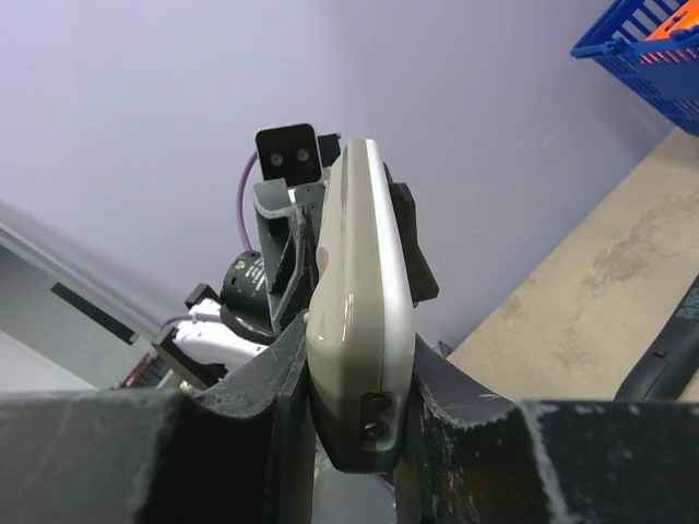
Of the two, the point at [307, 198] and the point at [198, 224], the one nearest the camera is the point at [307, 198].
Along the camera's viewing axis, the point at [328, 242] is 12 cm out.
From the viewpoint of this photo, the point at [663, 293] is 47 cm away.
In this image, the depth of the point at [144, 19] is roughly 62 cm.
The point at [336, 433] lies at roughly 9 cm from the camera.
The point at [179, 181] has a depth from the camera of 70 cm.
